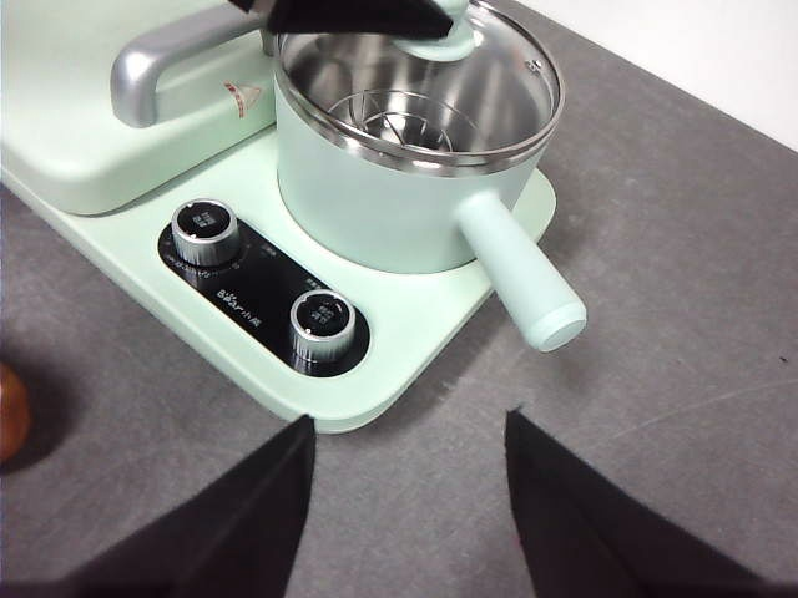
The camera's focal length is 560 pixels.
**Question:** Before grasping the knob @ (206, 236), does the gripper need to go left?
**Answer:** Yes

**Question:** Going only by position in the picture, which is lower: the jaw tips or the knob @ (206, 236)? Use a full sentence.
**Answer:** The jaw tips are lower in the picture.

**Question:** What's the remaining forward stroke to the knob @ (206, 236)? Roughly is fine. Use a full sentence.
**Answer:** The gripper's remaining advance to be level with the knob @ (206, 236) is 0.18 meters.

